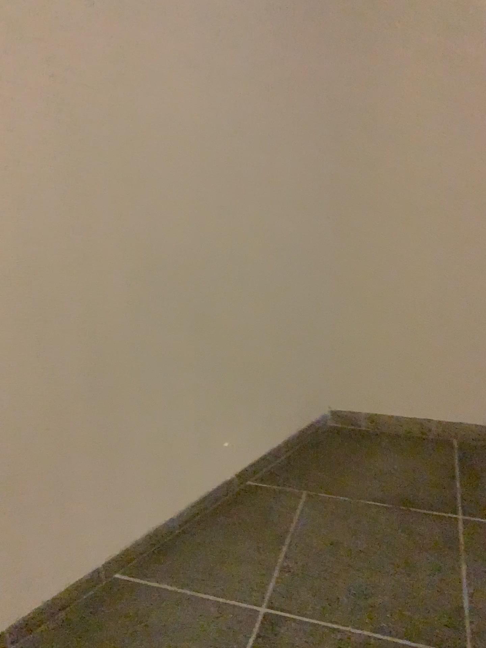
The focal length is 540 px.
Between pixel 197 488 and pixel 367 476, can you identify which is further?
pixel 367 476

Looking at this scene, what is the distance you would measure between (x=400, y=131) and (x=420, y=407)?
1.20m

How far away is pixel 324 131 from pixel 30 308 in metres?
1.40

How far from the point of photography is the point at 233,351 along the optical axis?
78.3 inches

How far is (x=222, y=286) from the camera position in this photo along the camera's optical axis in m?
1.89

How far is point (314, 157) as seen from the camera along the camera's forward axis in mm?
2193

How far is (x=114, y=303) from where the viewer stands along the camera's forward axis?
154 centimetres

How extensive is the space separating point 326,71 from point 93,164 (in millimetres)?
1148

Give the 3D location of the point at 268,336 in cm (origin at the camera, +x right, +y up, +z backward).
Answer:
(11, -8, -214)

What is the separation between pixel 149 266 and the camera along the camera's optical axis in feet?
5.32

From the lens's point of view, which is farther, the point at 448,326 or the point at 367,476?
the point at 448,326

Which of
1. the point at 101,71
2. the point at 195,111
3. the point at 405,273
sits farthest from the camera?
the point at 405,273

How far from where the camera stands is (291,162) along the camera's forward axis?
208 centimetres

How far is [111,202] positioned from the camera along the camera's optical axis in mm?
1478

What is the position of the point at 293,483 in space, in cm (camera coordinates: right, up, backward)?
(20, -65, -210)

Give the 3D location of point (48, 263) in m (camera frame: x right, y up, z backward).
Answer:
(-0.49, 0.14, -1.36)

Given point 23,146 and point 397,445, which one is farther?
point 397,445

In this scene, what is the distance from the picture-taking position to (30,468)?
1.42 metres

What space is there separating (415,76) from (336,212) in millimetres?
588

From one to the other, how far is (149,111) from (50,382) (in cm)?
80

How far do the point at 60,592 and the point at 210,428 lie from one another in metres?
0.70

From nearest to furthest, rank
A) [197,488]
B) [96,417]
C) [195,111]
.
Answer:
[96,417], [195,111], [197,488]

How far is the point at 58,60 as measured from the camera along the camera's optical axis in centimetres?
130
